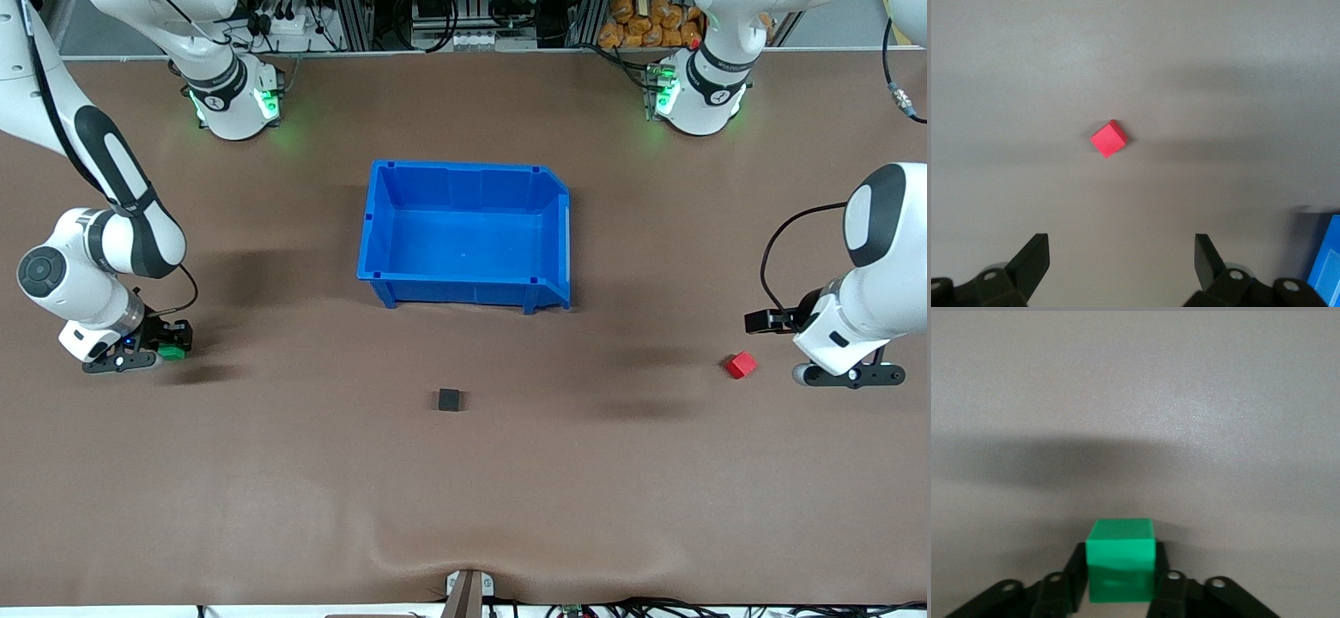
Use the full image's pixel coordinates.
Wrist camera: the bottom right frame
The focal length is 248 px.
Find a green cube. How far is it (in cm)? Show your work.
Position in the image: (1121, 563)
Opposite edges: (1120, 518), (1121, 602)
Span in pixels = sqrt((1121 - 1120)^2 + (602 - 518)^2) = 84 px
True span: about 4.5 cm
Depth = focal length * true span / span in pixels = 248 * 4.5 / 84 = 13.3 cm
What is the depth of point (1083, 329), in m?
0.141
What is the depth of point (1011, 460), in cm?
15.0
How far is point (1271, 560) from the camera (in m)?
0.156
